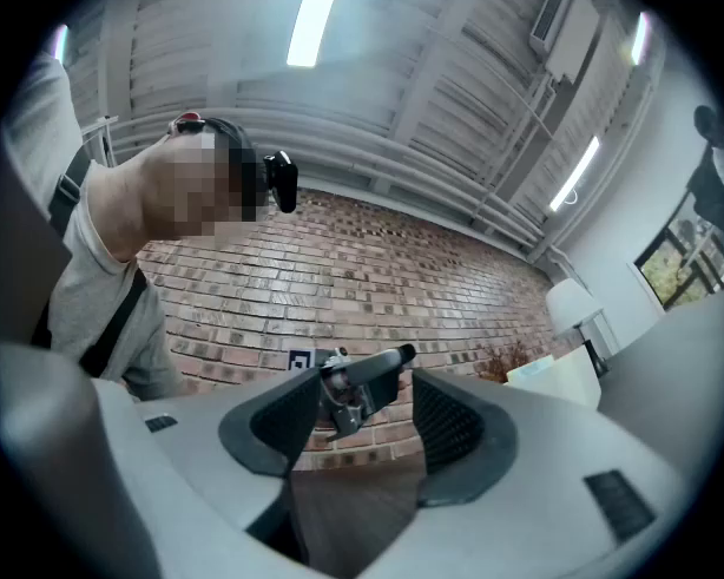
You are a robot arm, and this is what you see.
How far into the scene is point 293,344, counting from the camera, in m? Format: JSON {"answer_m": 0.535}
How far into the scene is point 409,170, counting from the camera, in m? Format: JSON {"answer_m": 1.265}
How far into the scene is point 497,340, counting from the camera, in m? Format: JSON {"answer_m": 0.866}
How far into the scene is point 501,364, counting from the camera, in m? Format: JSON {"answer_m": 0.761}
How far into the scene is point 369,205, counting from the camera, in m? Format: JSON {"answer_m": 1.336}
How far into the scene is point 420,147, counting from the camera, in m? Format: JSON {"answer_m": 1.415}
